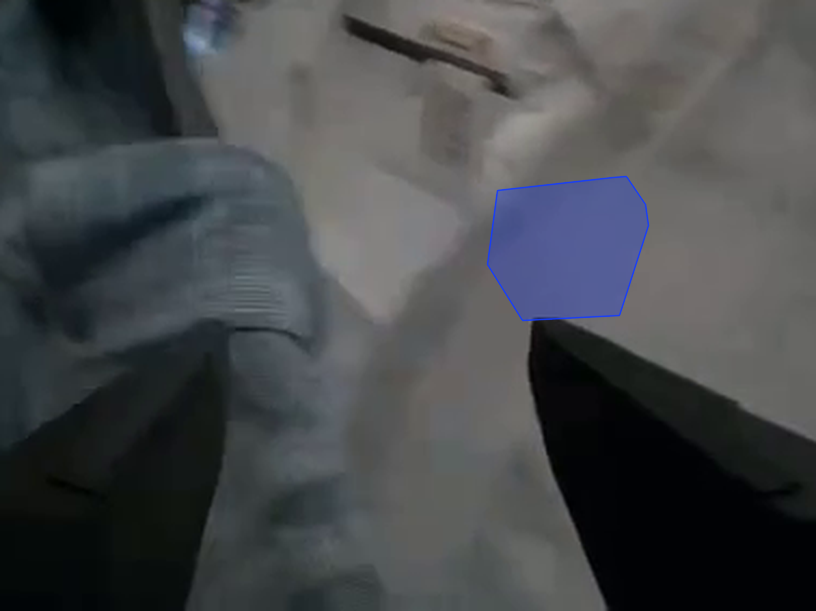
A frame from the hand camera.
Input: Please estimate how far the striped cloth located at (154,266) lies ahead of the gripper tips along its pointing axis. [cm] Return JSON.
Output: {"answer_cm": 5.7}
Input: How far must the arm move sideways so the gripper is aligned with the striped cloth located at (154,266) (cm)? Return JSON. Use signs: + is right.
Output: {"right_cm": -4.8}
